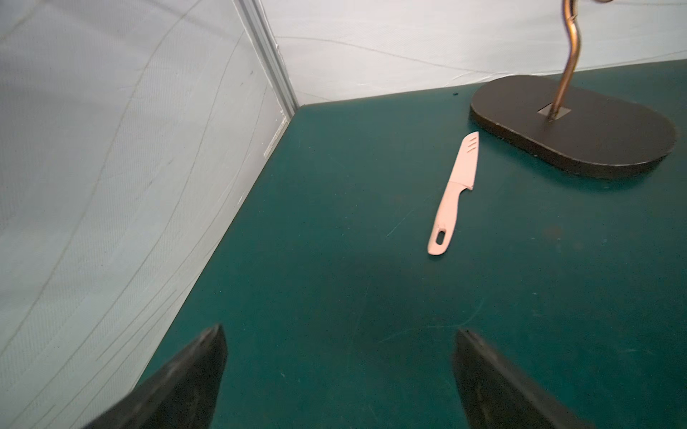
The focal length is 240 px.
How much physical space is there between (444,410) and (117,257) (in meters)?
0.374

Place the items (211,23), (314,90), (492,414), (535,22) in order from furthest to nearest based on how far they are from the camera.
(314,90), (211,23), (535,22), (492,414)

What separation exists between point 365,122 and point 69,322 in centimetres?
46.5

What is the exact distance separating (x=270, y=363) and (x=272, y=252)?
0.124m

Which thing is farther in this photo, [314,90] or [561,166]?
[314,90]

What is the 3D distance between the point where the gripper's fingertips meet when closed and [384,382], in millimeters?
145

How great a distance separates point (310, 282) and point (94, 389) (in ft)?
0.899

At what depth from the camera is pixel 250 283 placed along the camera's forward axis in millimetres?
304

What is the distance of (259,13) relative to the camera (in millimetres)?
448

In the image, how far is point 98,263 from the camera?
27.2 centimetres

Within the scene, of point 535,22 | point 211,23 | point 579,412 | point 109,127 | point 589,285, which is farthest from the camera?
point 211,23

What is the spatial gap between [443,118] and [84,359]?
0.555 metres

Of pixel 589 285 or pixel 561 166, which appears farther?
pixel 561 166

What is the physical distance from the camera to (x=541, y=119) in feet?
1.001

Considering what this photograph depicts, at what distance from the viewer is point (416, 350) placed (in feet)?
0.693

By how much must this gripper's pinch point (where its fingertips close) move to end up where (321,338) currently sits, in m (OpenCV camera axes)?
(-0.018, 0.071, 0.144)

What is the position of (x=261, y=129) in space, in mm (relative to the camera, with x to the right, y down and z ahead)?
(-166, -157, 513)

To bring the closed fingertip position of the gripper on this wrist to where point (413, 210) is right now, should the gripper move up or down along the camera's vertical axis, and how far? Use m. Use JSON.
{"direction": "up", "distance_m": 0.048}

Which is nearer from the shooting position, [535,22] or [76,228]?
[76,228]

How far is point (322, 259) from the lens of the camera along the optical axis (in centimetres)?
29.4

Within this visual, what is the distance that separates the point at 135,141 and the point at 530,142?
485mm

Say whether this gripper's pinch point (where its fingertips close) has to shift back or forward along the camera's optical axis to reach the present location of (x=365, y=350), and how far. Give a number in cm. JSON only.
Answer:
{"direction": "forward", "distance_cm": 12.7}

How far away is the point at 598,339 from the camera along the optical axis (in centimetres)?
18.3

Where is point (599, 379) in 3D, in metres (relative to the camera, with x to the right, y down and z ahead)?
(0.185, 0.114, 0.171)

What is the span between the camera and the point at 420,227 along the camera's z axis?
283mm

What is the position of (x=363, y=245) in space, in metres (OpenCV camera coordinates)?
(0.029, 0.042, 0.291)

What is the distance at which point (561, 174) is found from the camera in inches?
10.76
